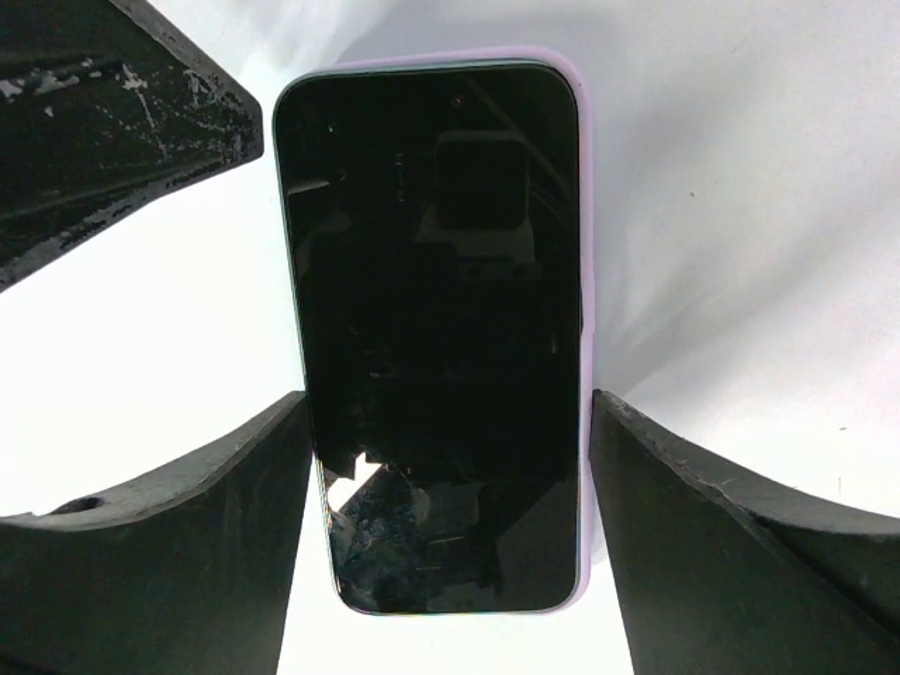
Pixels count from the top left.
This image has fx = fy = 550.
The lateral correction needed for the thin lilac case located at column 582, row 211 is to the right.
Measured from the fingertips, the phone located at column 436, row 281 is 0.031 meters away.
The camera is separated from the thin lilac case located at column 582, row 211 by 0.137 meters.
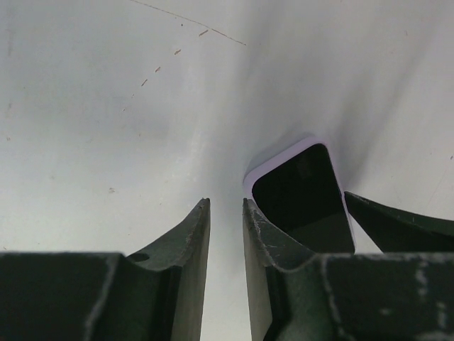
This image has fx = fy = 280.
The lateral correction needed for the phone located at column 301, row 192 is to the right.
The camera is separated from the phone located at column 301, row 192 by 0.222 meters.
